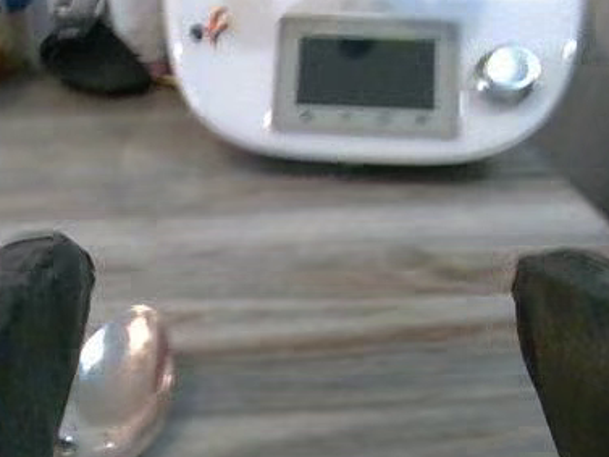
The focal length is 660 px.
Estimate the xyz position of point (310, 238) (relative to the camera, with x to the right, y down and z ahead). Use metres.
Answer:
(0.003, 0.006, 0.365)

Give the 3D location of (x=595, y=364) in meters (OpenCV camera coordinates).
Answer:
(0.035, 0.017, 0.081)

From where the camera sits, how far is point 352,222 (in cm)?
38.4

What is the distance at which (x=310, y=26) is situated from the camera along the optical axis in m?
0.449

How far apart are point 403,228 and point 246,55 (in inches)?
6.53

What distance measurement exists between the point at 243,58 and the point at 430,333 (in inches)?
9.66

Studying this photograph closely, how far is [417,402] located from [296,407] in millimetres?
46

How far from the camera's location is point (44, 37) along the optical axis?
0.652 m

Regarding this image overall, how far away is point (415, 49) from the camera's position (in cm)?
44.3

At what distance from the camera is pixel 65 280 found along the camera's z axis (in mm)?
87

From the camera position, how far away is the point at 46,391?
7.9 centimetres

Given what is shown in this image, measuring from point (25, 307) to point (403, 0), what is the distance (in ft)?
1.404

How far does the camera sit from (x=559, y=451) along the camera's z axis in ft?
0.296

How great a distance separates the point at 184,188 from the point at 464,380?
0.231m

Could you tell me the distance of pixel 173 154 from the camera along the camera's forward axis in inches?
18.66

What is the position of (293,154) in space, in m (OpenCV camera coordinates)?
(-0.009, -0.049, 0.431)

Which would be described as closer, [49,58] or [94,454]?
[94,454]

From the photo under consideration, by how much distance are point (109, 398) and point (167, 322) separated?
0.062 meters

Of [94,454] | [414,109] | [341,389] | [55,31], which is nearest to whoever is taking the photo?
[94,454]

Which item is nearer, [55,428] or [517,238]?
[55,428]

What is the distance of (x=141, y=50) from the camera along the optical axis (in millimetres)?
620

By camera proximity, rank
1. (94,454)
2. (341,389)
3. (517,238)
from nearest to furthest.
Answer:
(94,454), (341,389), (517,238)

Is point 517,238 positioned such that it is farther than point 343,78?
No
